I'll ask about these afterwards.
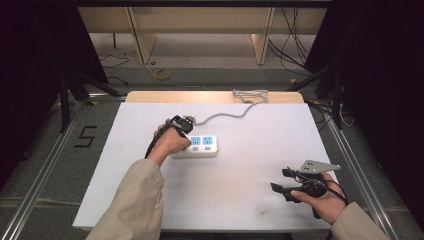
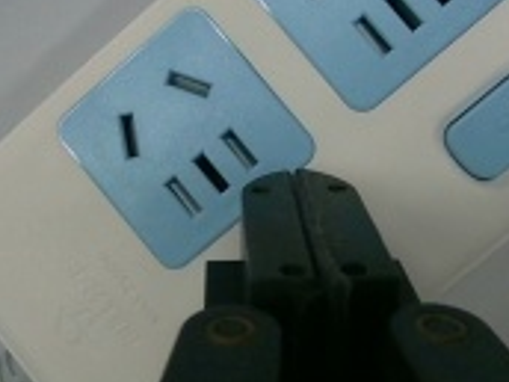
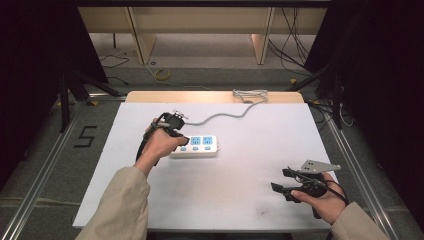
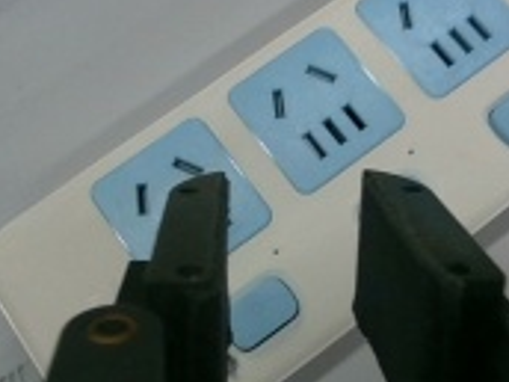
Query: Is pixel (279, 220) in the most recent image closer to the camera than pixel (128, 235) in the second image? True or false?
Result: False.
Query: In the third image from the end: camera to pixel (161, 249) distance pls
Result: About 11.2 centimetres.
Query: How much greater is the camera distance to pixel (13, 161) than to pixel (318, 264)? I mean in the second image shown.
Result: About 3.6 centimetres.
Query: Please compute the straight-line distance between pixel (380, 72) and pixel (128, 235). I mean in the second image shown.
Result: About 5.1 centimetres.
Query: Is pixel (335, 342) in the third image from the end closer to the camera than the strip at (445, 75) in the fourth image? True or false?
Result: True.
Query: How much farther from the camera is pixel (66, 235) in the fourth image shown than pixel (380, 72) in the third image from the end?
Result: 5.0 centimetres.
